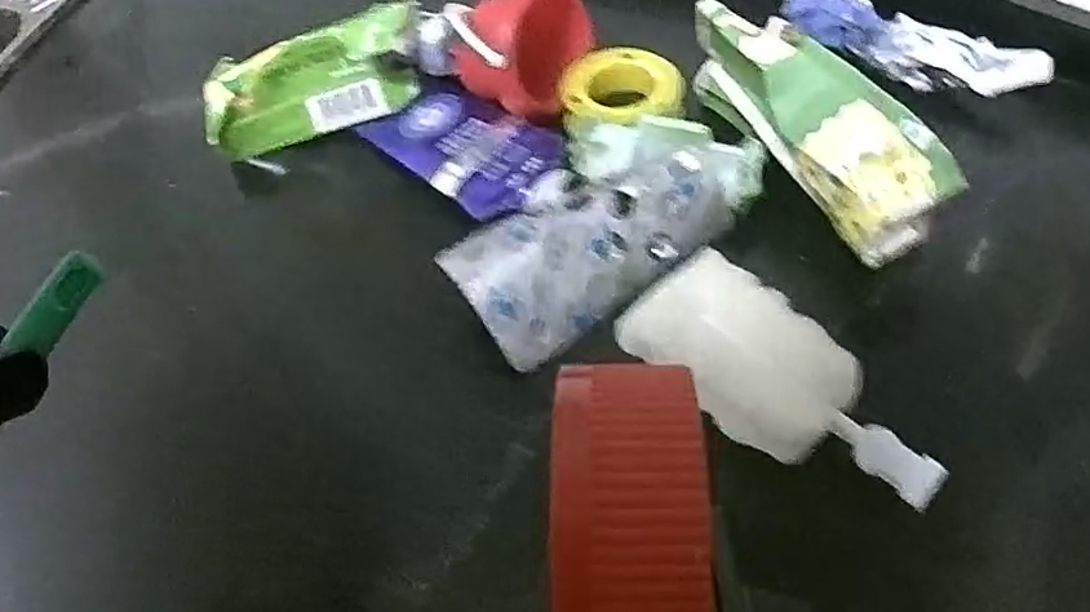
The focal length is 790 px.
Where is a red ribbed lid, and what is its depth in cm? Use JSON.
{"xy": [630, 545], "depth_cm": 9.5}
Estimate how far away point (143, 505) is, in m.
0.280
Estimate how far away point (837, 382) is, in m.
0.264
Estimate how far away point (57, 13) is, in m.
0.495
